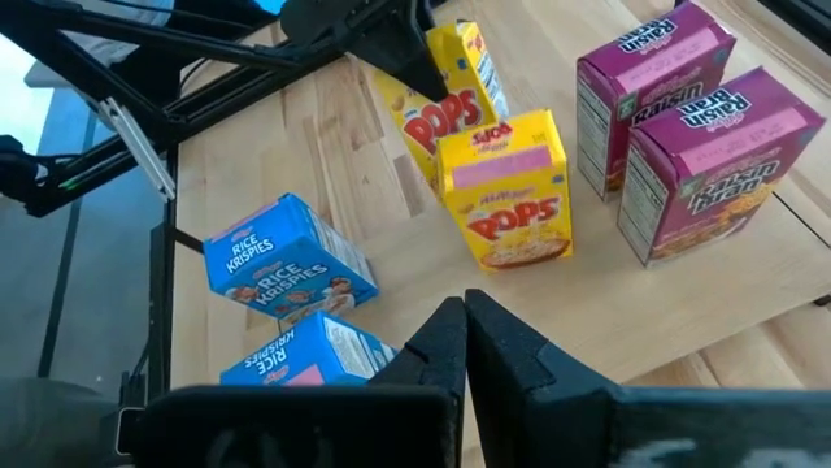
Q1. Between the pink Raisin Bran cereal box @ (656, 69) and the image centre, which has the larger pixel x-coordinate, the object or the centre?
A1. the object

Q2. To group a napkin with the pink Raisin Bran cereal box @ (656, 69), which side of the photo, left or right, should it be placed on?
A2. right

